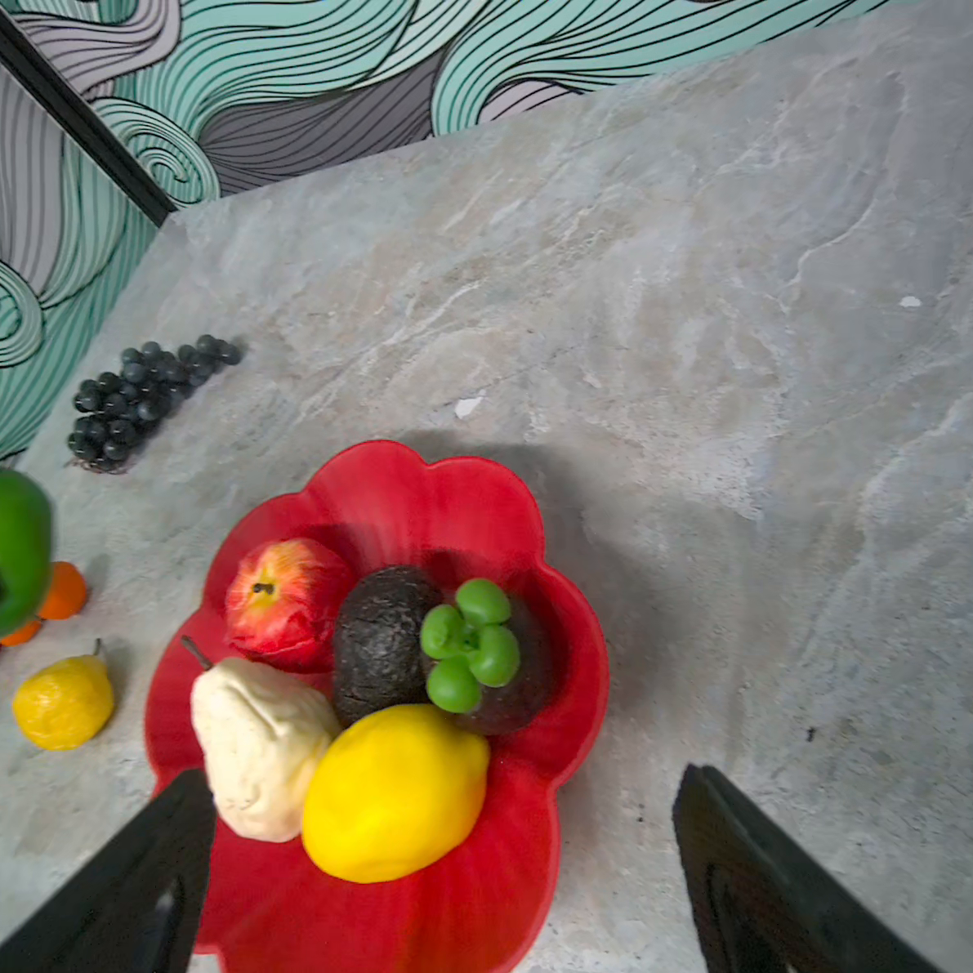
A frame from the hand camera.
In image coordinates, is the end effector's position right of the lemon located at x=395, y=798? yes
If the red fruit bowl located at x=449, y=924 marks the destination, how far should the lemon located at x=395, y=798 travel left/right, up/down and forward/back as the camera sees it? right 2.1 cm, down 4.5 cm, back 0.2 cm
